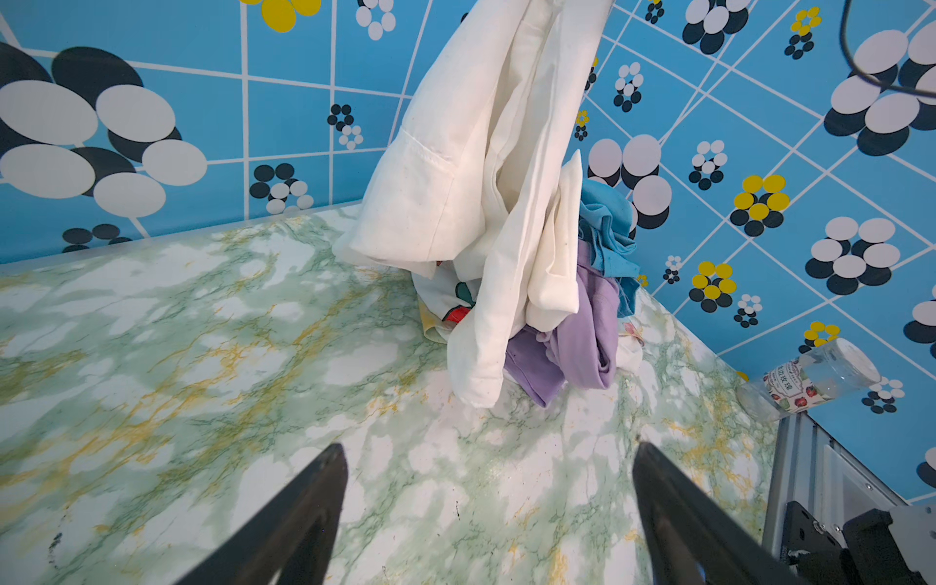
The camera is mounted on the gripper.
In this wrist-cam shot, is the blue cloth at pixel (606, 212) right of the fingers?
yes

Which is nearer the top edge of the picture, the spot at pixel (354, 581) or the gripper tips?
the gripper tips

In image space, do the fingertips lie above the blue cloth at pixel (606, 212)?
no

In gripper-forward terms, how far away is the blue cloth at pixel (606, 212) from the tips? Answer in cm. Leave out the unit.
27.9

